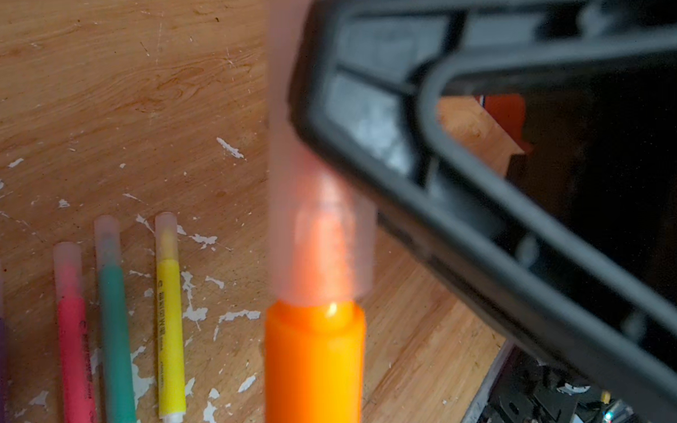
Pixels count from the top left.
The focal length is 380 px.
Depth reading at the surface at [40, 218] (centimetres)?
Around 24.3 centimetres.
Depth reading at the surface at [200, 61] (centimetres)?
Around 37.5 centimetres.
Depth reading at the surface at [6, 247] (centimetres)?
Around 22.6 centimetres.
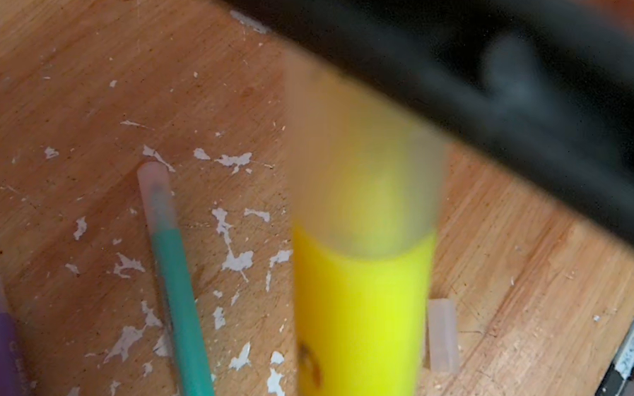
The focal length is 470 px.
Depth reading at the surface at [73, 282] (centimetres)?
Around 25.3 centimetres.
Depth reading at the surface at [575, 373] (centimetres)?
Around 26.7 centimetres.
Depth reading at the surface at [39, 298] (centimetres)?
Around 24.9 centimetres.
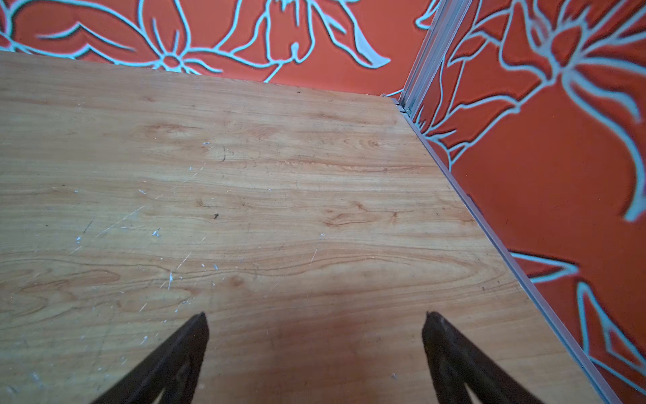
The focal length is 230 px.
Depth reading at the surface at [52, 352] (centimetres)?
Around 13.0 centimetres.
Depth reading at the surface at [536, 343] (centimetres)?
Around 18.2 centimetres.
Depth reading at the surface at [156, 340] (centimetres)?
Around 14.2 centimetres.
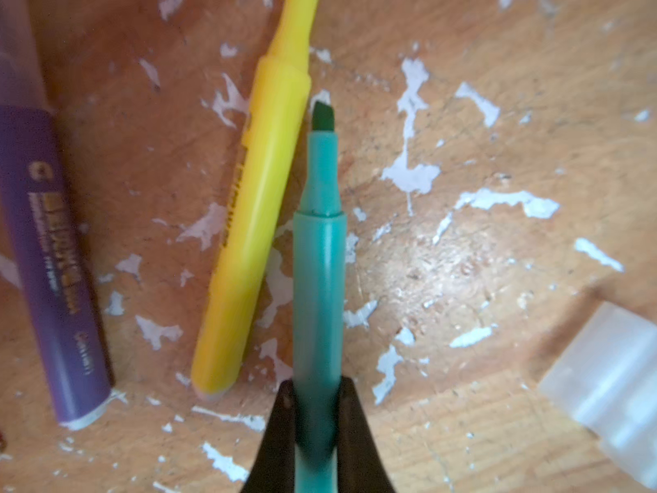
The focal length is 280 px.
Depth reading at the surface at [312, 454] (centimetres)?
Around 7.1 centimetres.
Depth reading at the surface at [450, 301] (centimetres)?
Around 9.9 centimetres.
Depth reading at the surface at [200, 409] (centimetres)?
Around 10.7 centimetres.
